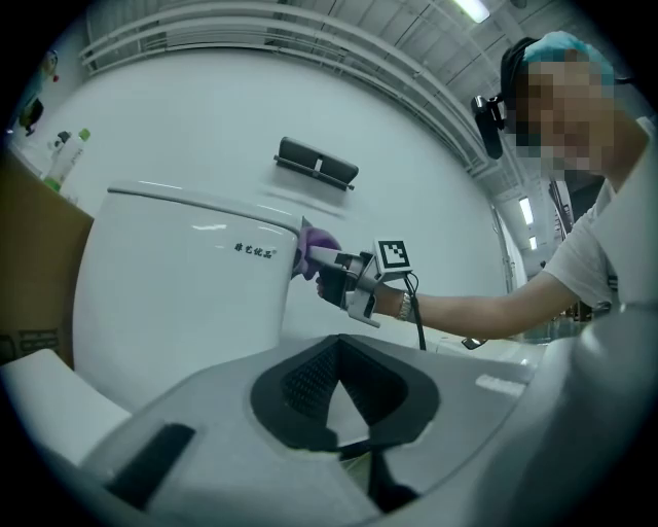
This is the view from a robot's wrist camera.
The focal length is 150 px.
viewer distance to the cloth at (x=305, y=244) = 27cm
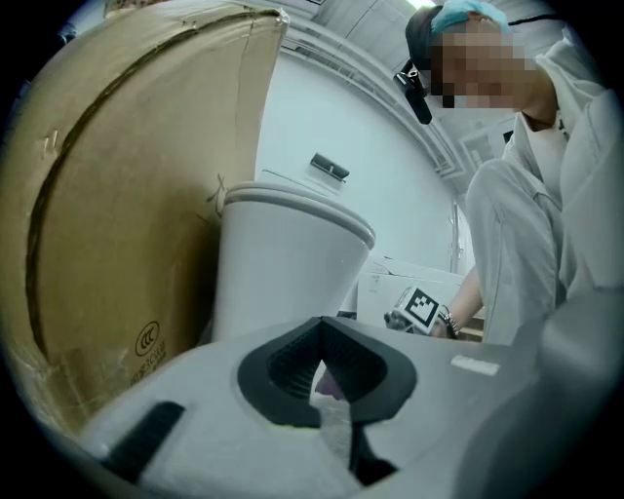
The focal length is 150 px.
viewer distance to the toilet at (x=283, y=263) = 21cm
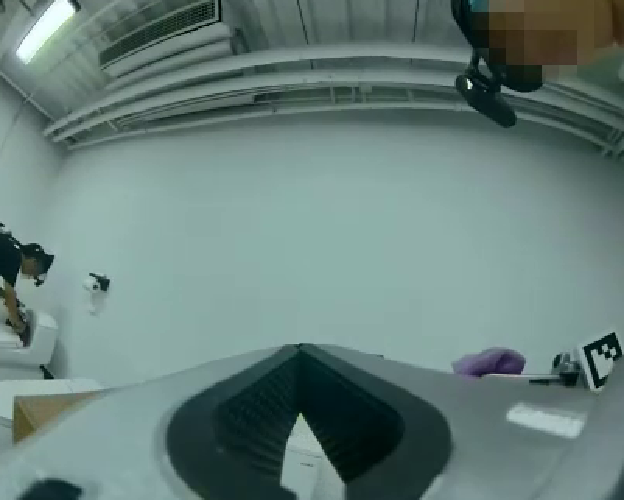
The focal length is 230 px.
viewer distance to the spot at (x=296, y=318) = 116cm
